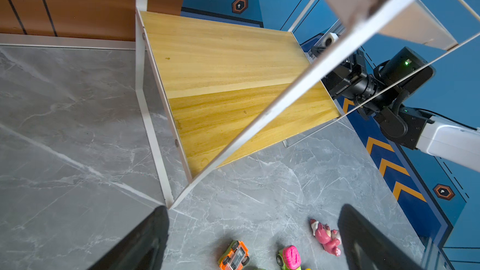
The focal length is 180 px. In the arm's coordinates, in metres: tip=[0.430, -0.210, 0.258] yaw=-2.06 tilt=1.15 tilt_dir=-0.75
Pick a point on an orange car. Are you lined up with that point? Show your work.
Orange car: at (234, 258)
Spot straight below the gripper: (170, 239)
Gap right in the image: about 0.091 m
Gap up in the image: about -0.022 m
Image right, in the arm's axes = (cos(yaw), sin(yaw)) = (cos(-2.06), sin(-2.06)) = (-0.470, -0.883)
Image up, in the arm's axes = (-sin(yaw), cos(yaw)) = (0.883, -0.470)
Move = gap right * image right + gap up * image up = 0.091 * (-0.470, -0.883) + (-0.022) * (0.883, -0.470) = (-0.062, -0.070) m
Target = tip + move = (0.430, -0.210) + (-0.062, -0.070) = (0.368, -0.280) m
Distance to move = sqrt((-0.062)^2 + (-0.070)^2) = 0.094 m
Lined up (within 0.02 m)? 0.094 >= 0.02, so no
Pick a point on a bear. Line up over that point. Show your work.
Bear: at (326, 236)
Spot straight below the gripper: (170, 239)
Gap right in the image: about 0.289 m
Gap up in the image: about 0.006 m
Image right, in the arm's axes = (cos(yaw), sin(yaw)) = (cos(-2.06), sin(-2.06)) = (-0.470, -0.883)
Image up, in the arm's axes = (-sin(yaw), cos(yaw)) = (0.883, -0.470)
Move = gap right * image right + gap up * image up = 0.289 * (-0.470, -0.883) + 0.006 * (0.883, -0.470) = (-0.131, -0.258) m
Target = tip + move = (0.430, -0.210) + (-0.131, -0.258) = (0.299, -0.468) m
Distance to move = sqrt((-0.131)^2 + (-0.258)^2) = 0.289 m
Already lined up (within 0.02 m)? 0.289 >= 0.02, so no
